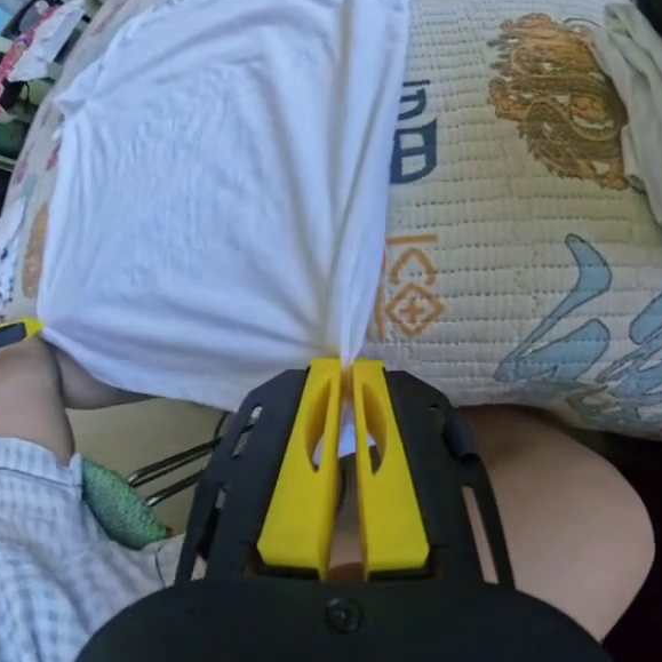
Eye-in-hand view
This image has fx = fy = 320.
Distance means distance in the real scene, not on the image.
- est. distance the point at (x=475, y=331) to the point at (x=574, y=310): 0.060 m
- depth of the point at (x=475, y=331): 0.177 m
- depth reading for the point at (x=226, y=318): 0.244 m
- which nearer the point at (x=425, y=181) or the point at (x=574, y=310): the point at (x=574, y=310)
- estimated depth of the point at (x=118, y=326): 0.301 m
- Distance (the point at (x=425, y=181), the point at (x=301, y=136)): 0.094 m
